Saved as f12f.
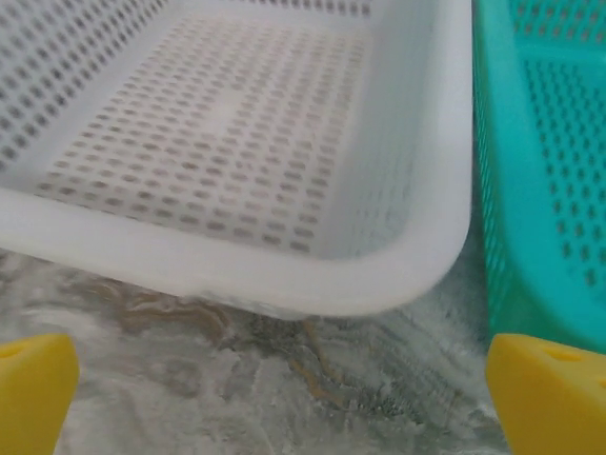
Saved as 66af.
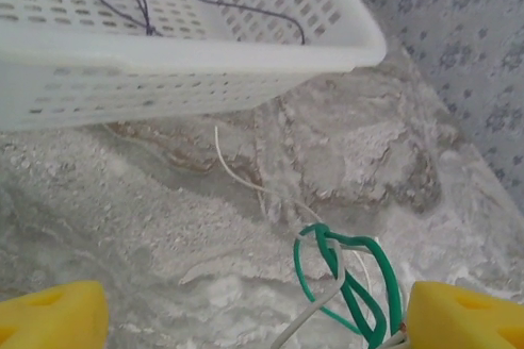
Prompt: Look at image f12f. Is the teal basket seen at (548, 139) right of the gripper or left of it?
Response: right

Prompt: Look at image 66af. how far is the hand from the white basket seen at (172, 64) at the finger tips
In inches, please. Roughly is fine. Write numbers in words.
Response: four inches

